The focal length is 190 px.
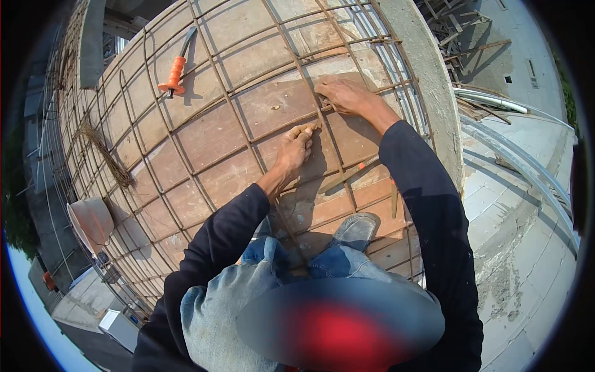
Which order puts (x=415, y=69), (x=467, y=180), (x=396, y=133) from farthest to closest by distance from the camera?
(x=467, y=180), (x=415, y=69), (x=396, y=133)

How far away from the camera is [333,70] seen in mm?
390

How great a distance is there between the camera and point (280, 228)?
0.52 metres

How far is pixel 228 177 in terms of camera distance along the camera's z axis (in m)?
0.47

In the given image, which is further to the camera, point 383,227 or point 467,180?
point 467,180

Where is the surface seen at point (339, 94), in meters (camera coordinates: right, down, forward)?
(0.083, -0.177, 0.323)

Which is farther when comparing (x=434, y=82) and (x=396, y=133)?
(x=434, y=82)

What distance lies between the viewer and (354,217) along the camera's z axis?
471mm

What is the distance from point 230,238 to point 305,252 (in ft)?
0.98

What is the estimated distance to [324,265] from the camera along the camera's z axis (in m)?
0.46

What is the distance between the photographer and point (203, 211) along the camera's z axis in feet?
1.65

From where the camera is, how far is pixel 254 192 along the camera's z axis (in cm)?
34.2

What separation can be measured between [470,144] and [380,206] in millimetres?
2396

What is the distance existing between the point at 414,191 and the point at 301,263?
0.43 metres

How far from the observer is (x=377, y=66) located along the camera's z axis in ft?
1.25

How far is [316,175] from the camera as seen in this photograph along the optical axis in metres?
0.47

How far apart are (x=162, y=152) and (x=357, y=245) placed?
61.0 cm

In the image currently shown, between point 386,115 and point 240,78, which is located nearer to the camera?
point 386,115

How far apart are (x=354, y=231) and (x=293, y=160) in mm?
258

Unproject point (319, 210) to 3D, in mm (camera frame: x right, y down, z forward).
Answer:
(64, 60, 508)

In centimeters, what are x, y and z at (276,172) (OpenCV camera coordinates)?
(-3.6, -3.0, 35.9)

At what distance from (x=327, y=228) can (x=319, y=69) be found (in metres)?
0.43

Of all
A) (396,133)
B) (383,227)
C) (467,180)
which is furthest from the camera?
(467,180)
